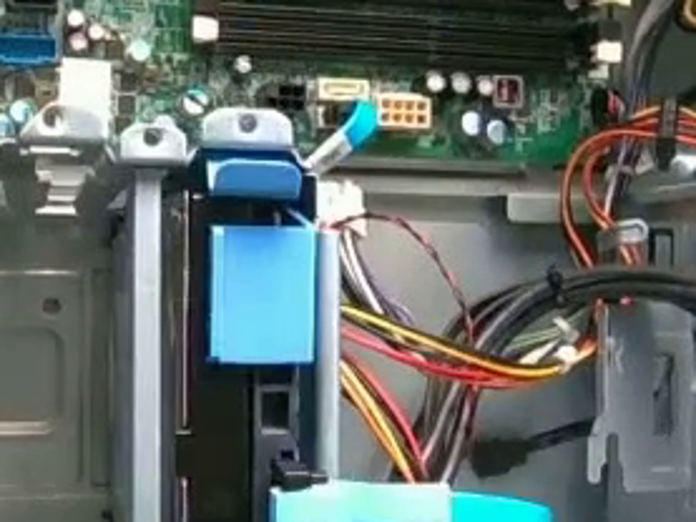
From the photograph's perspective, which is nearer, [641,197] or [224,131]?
[224,131]

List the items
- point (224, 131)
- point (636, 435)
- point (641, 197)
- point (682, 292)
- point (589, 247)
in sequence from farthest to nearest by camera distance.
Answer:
point (589, 247) > point (641, 197) > point (636, 435) > point (682, 292) > point (224, 131)

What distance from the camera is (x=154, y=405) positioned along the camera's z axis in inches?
7.31

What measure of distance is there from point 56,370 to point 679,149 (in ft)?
0.730

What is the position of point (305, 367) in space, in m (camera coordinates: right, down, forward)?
(-0.009, 0.021, 0.197)

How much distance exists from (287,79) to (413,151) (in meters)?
0.052

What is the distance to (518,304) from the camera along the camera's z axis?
32.3 centimetres

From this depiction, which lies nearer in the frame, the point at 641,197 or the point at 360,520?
the point at 360,520

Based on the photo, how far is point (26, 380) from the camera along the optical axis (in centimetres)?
32.2

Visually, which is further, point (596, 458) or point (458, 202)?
point (458, 202)

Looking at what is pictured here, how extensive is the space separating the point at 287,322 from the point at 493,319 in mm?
144

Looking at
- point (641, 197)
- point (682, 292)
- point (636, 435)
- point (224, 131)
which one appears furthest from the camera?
point (641, 197)

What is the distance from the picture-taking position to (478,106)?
1.174 ft

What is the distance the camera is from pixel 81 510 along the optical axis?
0.326 metres

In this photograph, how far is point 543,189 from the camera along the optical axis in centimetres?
37.7

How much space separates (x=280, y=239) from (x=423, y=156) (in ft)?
0.583

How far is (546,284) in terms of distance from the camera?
0.324 m

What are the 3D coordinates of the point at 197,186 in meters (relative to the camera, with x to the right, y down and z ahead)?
(-0.029, -0.014, 0.192)

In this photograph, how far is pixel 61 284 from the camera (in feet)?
1.068

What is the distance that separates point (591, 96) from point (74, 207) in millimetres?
189

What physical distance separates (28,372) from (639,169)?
22.4 cm

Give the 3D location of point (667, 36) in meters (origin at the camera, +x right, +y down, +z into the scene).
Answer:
(0.119, -0.084, 0.391)

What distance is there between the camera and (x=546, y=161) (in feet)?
1.206
